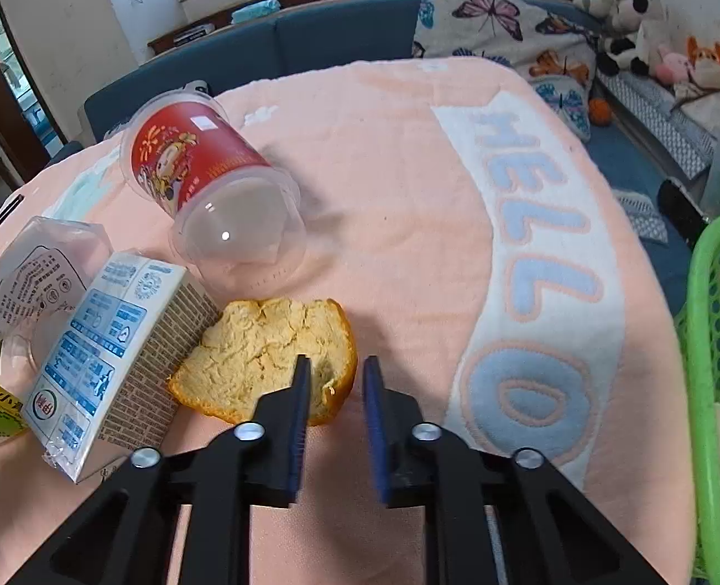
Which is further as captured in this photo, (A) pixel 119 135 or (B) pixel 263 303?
(A) pixel 119 135

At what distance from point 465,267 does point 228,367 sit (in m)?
0.118

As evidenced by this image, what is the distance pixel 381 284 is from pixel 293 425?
0.093 meters

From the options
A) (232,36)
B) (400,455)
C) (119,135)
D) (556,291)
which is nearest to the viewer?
(400,455)

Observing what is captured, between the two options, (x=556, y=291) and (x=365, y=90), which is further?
(x=365, y=90)

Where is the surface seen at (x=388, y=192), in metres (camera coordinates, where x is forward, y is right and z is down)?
(0.201, 0.018, -0.060)

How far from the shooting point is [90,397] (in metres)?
0.099

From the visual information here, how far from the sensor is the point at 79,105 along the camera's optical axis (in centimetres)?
111.6

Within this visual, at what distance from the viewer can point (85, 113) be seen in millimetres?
1066

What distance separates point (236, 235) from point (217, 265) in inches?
0.74

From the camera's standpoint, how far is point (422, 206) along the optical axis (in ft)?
0.622

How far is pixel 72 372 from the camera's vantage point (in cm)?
10.6

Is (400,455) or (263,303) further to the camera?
(263,303)

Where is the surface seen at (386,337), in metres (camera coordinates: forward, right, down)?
(0.144, 0.011, 0.019)

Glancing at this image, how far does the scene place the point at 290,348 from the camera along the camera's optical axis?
0.132 meters

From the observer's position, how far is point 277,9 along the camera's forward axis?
94.1cm

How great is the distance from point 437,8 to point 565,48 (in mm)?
403

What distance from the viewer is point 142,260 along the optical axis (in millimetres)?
137

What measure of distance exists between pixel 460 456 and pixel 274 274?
0.131 m

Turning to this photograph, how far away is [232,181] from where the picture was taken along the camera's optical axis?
0.444 feet

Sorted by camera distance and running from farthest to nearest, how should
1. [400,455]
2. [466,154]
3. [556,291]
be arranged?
[466,154], [556,291], [400,455]

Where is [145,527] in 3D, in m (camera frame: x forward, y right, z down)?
(0.043, -0.039, 0.046)

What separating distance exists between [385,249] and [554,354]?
3.83 inches
